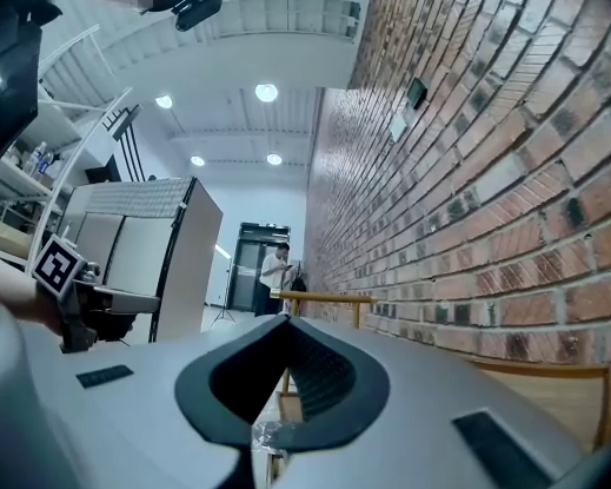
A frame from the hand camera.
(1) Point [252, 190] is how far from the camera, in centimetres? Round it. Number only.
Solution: 654
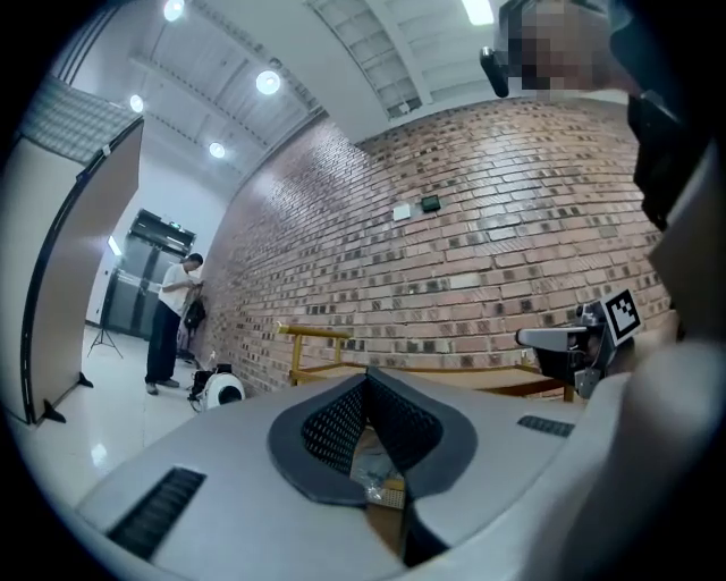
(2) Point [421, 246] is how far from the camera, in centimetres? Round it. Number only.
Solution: 75
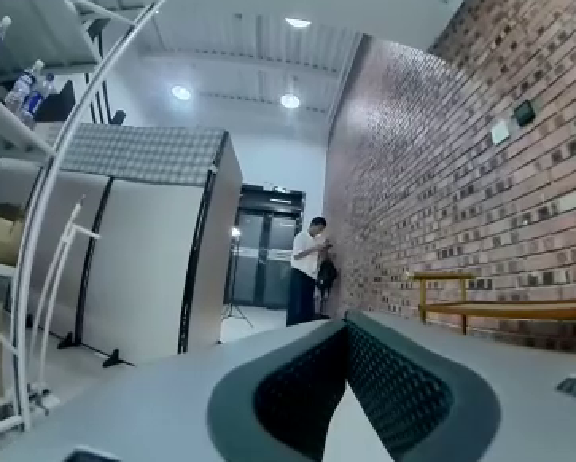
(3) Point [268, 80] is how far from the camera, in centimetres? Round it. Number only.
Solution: 578
